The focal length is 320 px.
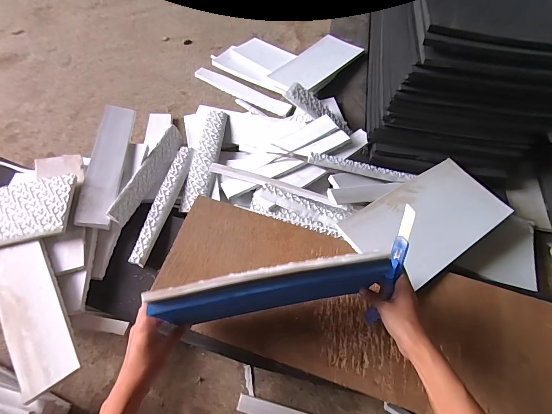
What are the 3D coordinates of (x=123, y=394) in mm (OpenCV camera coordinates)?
(-170, 208, 357)

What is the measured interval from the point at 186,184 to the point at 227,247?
0.565ft

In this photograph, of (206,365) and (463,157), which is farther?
(463,157)

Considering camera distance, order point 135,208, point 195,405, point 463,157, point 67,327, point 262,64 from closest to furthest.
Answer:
point 67,327 < point 195,405 < point 135,208 < point 463,157 < point 262,64

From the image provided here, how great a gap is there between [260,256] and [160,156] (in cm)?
31.6

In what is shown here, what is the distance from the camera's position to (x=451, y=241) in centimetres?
57.0

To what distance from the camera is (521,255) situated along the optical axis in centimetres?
62.9

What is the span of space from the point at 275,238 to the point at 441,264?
0.286 m

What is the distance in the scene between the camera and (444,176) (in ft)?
2.106

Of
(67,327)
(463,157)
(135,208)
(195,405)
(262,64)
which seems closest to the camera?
(67,327)

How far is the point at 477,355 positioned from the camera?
49.0 centimetres

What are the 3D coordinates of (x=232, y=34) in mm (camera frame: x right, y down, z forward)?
(-130, -517, 961)

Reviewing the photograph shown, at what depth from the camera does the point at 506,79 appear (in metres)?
0.546

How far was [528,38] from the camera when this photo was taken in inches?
19.16

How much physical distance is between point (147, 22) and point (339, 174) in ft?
2.580

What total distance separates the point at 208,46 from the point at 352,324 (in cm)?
83.4

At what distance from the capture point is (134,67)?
0.889 m

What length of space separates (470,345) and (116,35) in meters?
1.148

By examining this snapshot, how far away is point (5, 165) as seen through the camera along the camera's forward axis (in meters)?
0.640

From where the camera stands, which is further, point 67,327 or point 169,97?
point 169,97

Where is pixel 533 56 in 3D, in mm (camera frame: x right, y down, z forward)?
(405, -237, 505)

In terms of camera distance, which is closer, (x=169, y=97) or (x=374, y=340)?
(x=374, y=340)

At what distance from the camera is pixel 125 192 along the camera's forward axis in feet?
1.931
